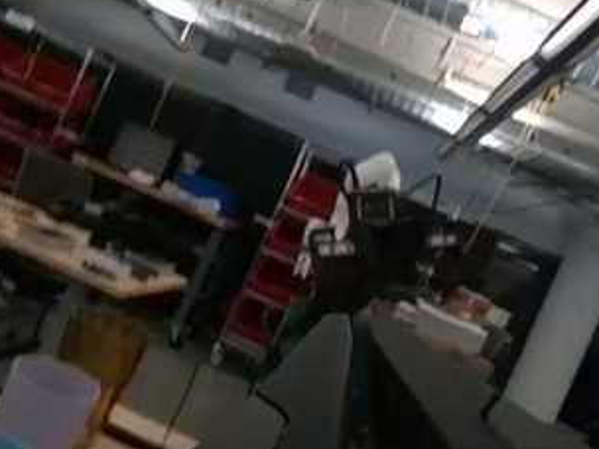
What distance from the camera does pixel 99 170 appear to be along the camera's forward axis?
14.772ft

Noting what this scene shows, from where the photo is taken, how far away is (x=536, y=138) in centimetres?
491.5

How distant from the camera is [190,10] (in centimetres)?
468.3

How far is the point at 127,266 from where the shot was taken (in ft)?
7.936

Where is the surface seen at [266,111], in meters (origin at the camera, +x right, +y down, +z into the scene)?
(-0.243, -0.851, 4.838)

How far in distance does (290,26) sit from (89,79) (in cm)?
152.2

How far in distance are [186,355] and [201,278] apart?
54.8 cm

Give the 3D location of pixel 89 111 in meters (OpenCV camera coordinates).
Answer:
(-1.530, -0.825, 4.694)

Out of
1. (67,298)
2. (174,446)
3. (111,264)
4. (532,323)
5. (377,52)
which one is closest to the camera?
(174,446)

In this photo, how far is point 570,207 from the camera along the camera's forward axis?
16.500 feet

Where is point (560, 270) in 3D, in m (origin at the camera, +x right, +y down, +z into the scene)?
(2.040, 0.363, 4.934)

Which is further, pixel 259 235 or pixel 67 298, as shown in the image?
pixel 259 235

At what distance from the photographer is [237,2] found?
15.043ft

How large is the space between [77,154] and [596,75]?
3.483 metres

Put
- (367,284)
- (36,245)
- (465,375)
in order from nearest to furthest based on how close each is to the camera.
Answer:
(465,375), (367,284), (36,245)

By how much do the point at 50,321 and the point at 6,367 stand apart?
1.035 feet

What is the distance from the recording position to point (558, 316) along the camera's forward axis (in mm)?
4850

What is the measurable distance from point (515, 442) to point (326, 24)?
458.6 cm

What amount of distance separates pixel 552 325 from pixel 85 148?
3.749m

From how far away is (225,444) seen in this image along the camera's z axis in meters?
0.063

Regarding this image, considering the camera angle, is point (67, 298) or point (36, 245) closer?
point (36, 245)

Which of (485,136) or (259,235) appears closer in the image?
(259,235)

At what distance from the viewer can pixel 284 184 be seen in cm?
473.7
